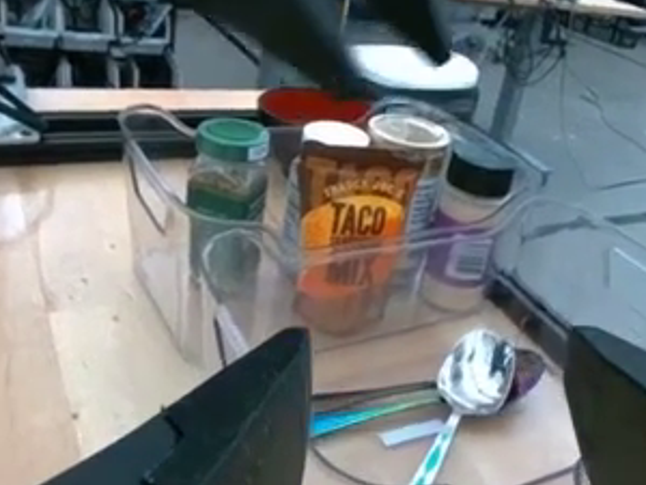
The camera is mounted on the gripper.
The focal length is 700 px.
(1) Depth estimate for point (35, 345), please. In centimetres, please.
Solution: Maybe 41.0 cm.
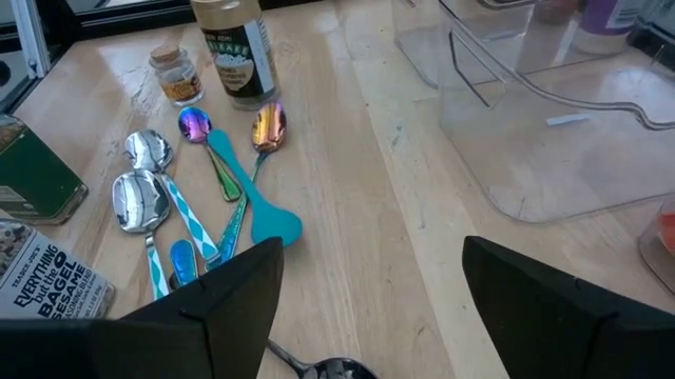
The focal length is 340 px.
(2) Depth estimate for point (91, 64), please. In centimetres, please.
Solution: Maybe 48.0 cm.
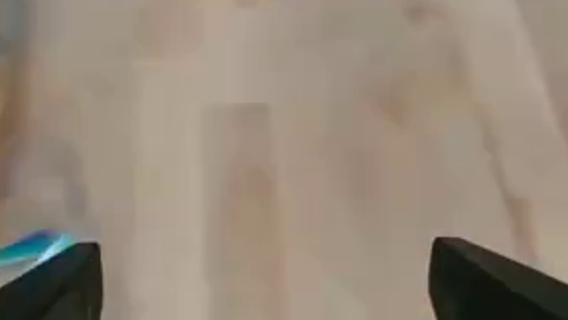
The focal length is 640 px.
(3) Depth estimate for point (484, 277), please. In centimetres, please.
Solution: Maybe 9.2 cm.
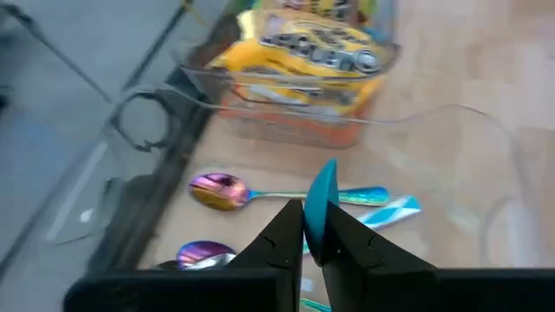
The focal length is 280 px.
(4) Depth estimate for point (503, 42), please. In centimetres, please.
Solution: Maybe 30.1 cm.
